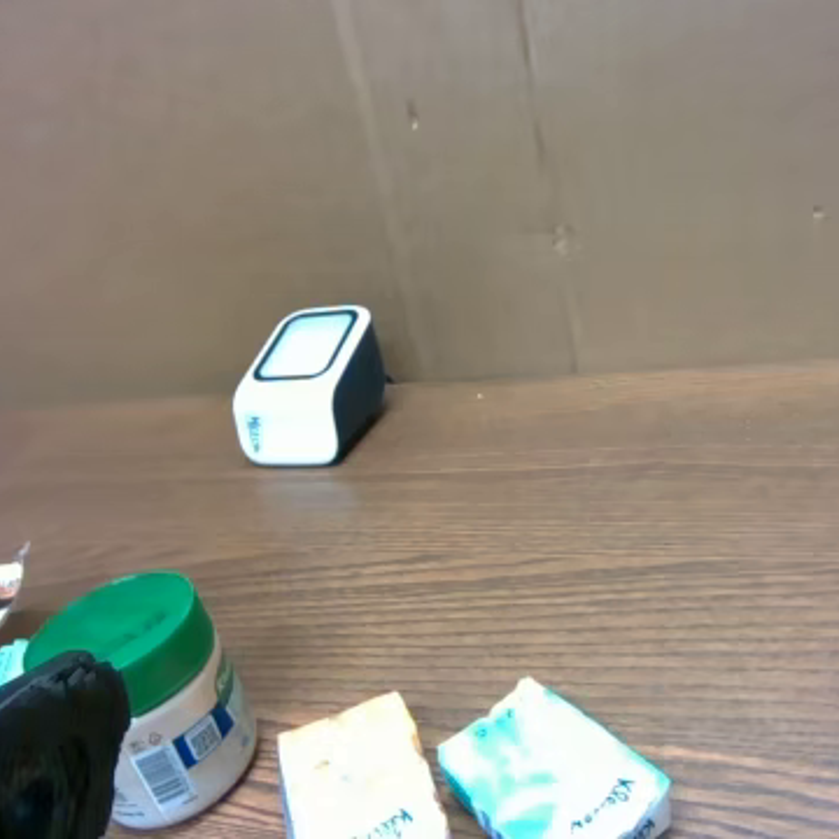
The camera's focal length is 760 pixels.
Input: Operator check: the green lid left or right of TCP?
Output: Left.
